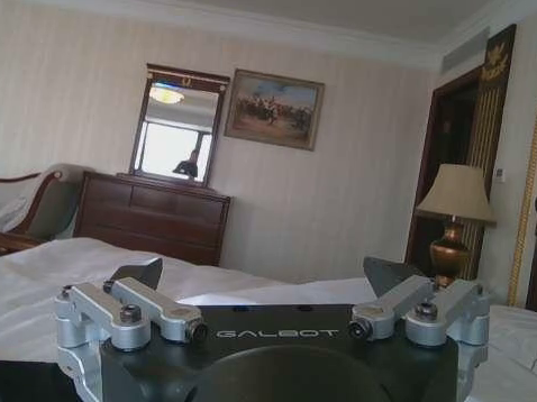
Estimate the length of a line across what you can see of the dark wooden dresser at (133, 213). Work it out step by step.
True size ≈ 108.8 cm
Endpoints: (80, 204), (224, 230)
Size in pixels = sqrt((224 - 80)^2 + (230 - 204)^2) = 146 px
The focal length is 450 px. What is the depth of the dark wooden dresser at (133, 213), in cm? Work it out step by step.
Distance from the camera = focal length * true size / size in pixels = 450 * 108.8 / 146 = 335.3 cm
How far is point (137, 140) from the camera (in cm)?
369.6
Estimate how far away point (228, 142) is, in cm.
373.8
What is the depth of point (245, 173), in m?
3.722
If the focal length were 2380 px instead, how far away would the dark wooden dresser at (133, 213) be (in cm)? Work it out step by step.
Distance from the camera = focal length * true size / size in pixels = 2380 * 108.8 / 146 = 1773.6 cm
